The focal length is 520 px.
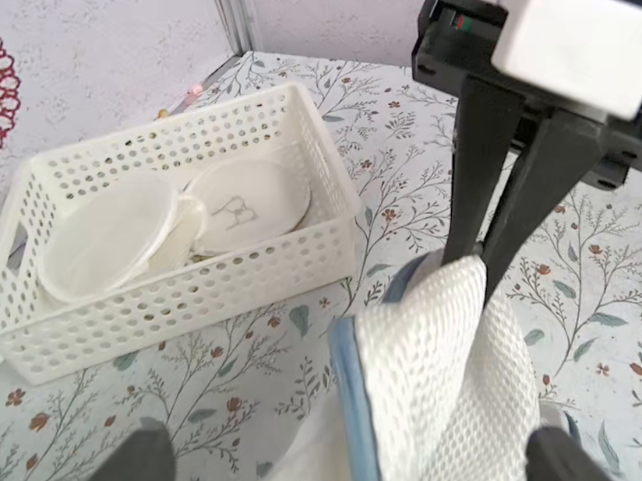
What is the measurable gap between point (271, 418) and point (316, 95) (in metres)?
0.454

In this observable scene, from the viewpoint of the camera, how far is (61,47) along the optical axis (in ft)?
2.185

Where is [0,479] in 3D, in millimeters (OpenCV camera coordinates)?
(-246, 169, 455)

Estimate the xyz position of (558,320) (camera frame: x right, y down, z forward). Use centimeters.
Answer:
(20.5, 6.3, 45.3)

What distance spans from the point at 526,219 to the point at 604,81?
0.080 m

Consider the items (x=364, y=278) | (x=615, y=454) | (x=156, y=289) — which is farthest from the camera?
(x=364, y=278)

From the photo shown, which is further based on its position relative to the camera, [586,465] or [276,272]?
[276,272]

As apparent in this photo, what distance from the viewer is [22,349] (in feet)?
1.549

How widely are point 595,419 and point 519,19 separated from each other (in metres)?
0.375

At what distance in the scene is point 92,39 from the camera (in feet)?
2.284

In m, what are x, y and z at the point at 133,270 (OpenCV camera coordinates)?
(-0.182, 0.024, 0.537)

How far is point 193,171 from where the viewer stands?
2.209 ft

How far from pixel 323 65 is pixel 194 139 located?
25.9 centimetres

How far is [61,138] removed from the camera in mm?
701

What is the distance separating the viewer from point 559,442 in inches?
3.54

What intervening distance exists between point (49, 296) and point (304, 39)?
1.864 feet

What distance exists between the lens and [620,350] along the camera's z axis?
1.398 ft

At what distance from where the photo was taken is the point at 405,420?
5.54 inches

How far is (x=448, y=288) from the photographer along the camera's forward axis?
0.542 ft

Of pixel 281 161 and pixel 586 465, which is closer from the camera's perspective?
pixel 586 465

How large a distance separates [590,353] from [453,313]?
33.0cm

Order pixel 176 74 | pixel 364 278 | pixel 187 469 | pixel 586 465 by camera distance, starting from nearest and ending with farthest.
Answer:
pixel 586 465 → pixel 187 469 → pixel 364 278 → pixel 176 74
